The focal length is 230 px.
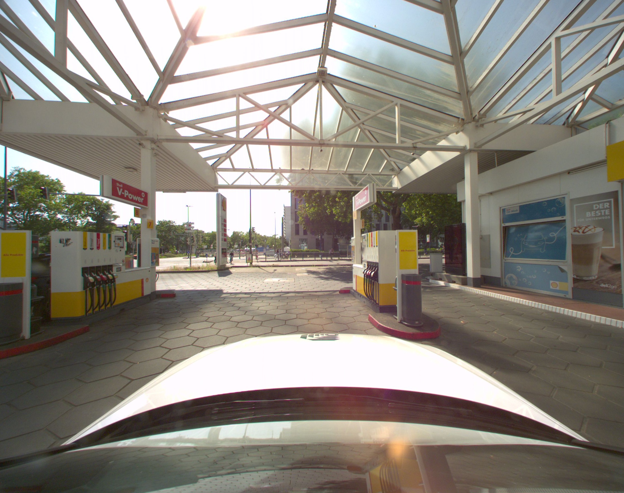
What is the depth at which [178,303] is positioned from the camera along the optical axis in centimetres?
680

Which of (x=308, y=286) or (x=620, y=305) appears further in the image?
(x=308, y=286)

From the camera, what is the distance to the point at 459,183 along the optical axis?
32.8 feet

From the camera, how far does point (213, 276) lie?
44.5 feet

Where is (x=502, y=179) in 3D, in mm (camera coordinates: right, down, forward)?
(6340, -2189, 7949)

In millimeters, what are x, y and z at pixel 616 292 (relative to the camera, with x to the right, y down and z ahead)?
(6856, 1064, 5337)

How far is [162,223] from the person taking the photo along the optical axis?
257 feet

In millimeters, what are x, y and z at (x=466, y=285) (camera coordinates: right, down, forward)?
(5406, 1451, 8418)

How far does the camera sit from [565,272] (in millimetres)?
6333

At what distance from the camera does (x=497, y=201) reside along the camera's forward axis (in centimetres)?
838

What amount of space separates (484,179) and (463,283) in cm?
388

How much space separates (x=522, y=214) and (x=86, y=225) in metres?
73.2

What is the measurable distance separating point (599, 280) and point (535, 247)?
1742 mm

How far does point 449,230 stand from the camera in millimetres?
10038

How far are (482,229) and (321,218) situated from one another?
49937 mm

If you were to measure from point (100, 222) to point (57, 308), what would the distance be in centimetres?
6624

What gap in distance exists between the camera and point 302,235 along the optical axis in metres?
71.0

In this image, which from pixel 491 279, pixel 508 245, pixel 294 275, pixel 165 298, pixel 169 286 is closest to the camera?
pixel 165 298

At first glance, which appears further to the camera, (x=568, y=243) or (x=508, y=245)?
(x=508, y=245)

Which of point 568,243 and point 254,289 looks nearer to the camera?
point 568,243

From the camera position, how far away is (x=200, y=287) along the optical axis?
9721 millimetres

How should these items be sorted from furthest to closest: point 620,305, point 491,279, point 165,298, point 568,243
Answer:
point 491,279 > point 165,298 > point 568,243 > point 620,305

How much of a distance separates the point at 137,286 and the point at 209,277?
22.3ft
